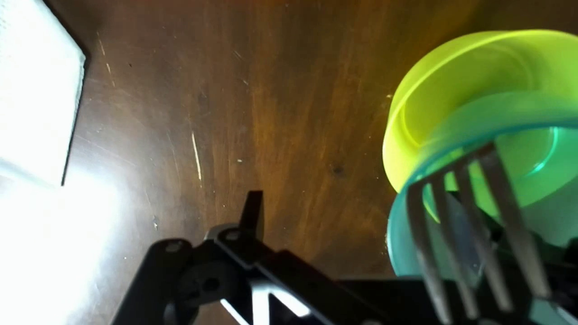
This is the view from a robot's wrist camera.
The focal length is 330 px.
Say which is more distant from the camera: the fork near column 517, row 229 or the low yellow-green bowl near column 395, row 158.
Answer: The farther one is the low yellow-green bowl.
how far is it point column 548, row 46 to the low yellow-green bowl near column 395, row 158
Answer: My estimate is 9.6 cm.
How far is the fork near column 517, row 229 to point column 164, row 230?
Answer: 29.2 cm
Compute the depth of point column 134, row 102 in camera coordinates.
Answer: Roughly 24.3 cm.
Distance between point column 201, row 258 and point column 440, row 99 please
Answer: ~18.4 cm
I'm checking: point column 201, row 258 further than 21 cm from the camera?
Answer: nope
